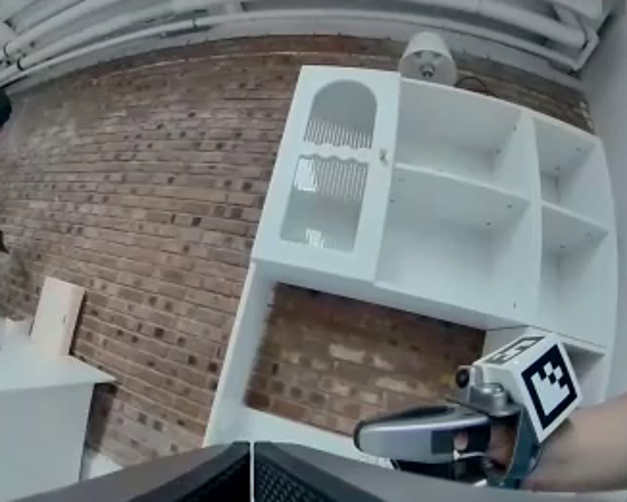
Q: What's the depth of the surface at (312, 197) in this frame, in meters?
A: roughly 0.764 m
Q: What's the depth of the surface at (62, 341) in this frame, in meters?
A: roughly 0.908 m
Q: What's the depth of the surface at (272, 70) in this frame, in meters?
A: roughly 1.340 m
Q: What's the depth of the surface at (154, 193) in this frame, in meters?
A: roughly 1.176 m
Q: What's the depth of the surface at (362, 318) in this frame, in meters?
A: roughly 0.967 m
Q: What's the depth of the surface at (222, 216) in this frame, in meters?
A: roughly 1.116 m
